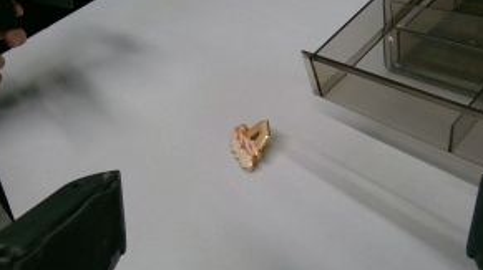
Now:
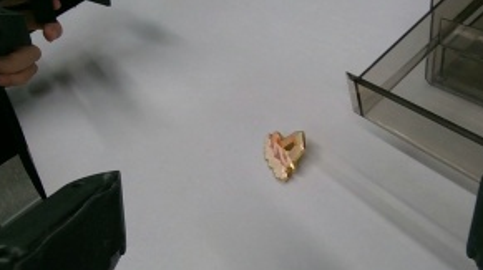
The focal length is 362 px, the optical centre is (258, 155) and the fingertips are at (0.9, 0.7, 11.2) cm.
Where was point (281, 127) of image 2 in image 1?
[247, 120]
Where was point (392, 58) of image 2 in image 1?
[347, 37]
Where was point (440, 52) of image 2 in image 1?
[395, 36]
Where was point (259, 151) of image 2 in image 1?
[226, 144]
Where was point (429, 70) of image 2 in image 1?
[387, 57]
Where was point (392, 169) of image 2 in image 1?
[358, 152]
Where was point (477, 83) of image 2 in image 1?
[435, 67]
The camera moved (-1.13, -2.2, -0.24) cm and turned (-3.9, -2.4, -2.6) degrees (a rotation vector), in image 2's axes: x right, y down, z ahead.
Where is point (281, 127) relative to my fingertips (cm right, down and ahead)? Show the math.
Match in image 1: (247, 120)
Lens distortion: small
Corrected for the turn = (247, 120) rotated by (3.9, 2.4, 2.6) degrees = (264, 95)
Parallax in y = 95 - 127 = -32 px
Pixels from centre = 95 - 155 = -60 px
Depth = (focal length · move down - pixels from centre · move ahead) / parallax = (362 · (-2.2) - (-60) · (-0.24)) / (-32) = (-796.4 - 14.4) / (-32) = -810.8 / (-32) = 25.3 cm
Right of the camera = (x - centre x) · depth / focal length = (281 - 258) · 25.3 / 362 = 1.6 cm
Down from the camera = (y - centre y) · depth / focal length = (127 - 155) · 25.3 / 362 = -2.0 cm
Offset = (right, down, depth) - fingertips = (1.6, -2.0, 25.3) - (0.9, 0.7, 11.2) = (0.7, -2.7, 14.1) cm
Would the fingertips close on that exact spot? no
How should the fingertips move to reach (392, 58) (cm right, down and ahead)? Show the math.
Match in image 1: (347, 37)
Lens distortion: small
Corrected for the turn = (347, 37) rotated by (3.9, 2.4, 2.6) degrees = (372, 12)
Parallax in y = 12 - 58 = -46 px
Pixels from centre = 12 - 155 = -143 px
Depth = (focal length · move down - pixels from centre · move ahead) / parallax = (362 · (-2.2) - (-143) · (-0.24)) / (-46) = (-796.4 - 34.32) / (-46) = -830.72 / (-46) = 18.1 cm
Right of the camera = (x - centre x) · depth / focal length = (392 - 258) · 18.1 / 362 = 6.7 cm
Down from the camera = (y - centre y) · depth / focal length = (58 - 155) · 18.1 / 362 = -4.9 cm
Offset = (right, down, depth) - fingertips = (6.7, -4.9, 18.1) - (0.9, 0.7, 11.2) = (5.8, -5.6, 6.9) cm
Would the fingertips close on that exact spot? no
